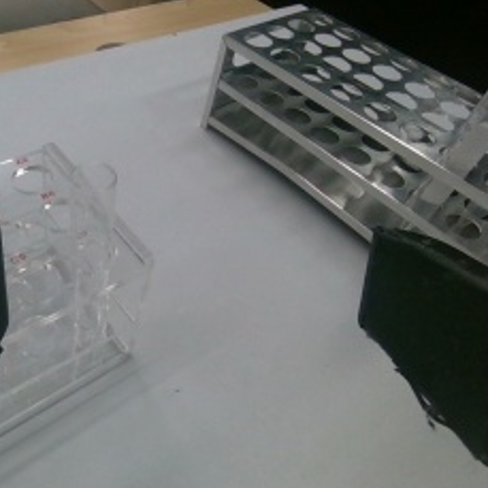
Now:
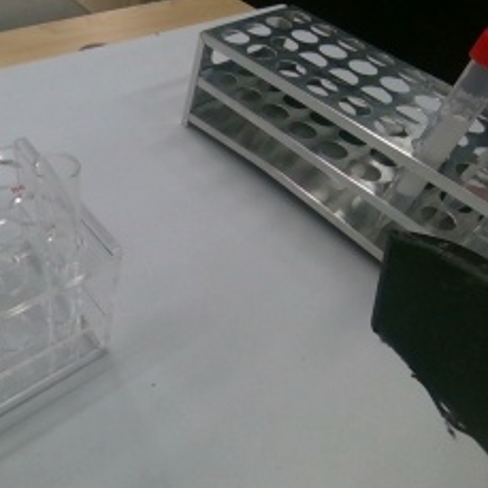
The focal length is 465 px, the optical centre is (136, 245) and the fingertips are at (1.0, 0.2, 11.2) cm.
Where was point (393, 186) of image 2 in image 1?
[417, 193]
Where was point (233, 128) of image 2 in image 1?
[251, 131]
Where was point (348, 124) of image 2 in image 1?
[371, 129]
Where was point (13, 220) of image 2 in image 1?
[42, 226]
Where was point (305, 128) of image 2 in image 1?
[327, 133]
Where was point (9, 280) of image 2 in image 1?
[40, 287]
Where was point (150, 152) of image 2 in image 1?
[170, 155]
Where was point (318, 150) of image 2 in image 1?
[340, 155]
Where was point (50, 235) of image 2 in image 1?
[81, 243]
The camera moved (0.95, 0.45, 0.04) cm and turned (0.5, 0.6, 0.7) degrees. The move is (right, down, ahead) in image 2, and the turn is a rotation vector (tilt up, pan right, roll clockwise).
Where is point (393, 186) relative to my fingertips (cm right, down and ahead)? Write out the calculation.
In image 1: (417, 193)
Lens distortion: small
With the camera's turn undone = (417, 193) rotated by (-0.5, -0.6, -0.7) degrees = (410, 194)
Parallax in x = 410 − 393 = 17 px
Pixels from centre = 410 − 136 = 274 px
Depth = (focal length × move right − pixels from centre × move ahead) / parallax = (465 × 0.95 − 274 × 0.04) / 17 = (441.75 − 10.96) / 17 = 430.79 / 17 = 25.3 cm
Right of the camera ≈ 14.1 cm
Down from the camera ≈ -3.3 cm
Offset = (right, down, depth) − fingertips = (14.1, -3.3, 25.3) − (1.0, 0.2, 11.2) = (13.1, -3.5, 14.1) cm
If I closed now, would that point be between the fingertips? no
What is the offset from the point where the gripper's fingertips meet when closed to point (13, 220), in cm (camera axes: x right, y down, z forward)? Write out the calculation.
In image 1: (42, 226)
Lens distortion: small
With the camera's turn undone = (42, 226) rotated by (-0.5, -0.6, -0.7) degrees = (37, 231)
Parallax in x = 37 − 13 = 24 px
Pixels from centre = 37 − 136 = -99 px
Depth = (focal length × move right − pixels from centre × move ahead) / parallax = (465 × 0.95 − (-99) × 0.04) / 24 = (441.75 − (-3.96)) / 24 = 445.71 / 24 = 18.6 cm
Right of the camera = (x − centre x) × depth / focal length = (13 − 136) × 18.6 / 465 = -4.9 cm
Down from the camera = (y − centre y) × depth / focal length = (220 − 245) × 18.6 / 465 = -1.0 cm
Offset = (right, down, depth) − fingertips = (-4.9, -1.0, 18.6) − (1.0, 0.2, 11.2) = (-5.9, -1.2, 7.4) cm
If I closed now, would that point be between the fingertips? no
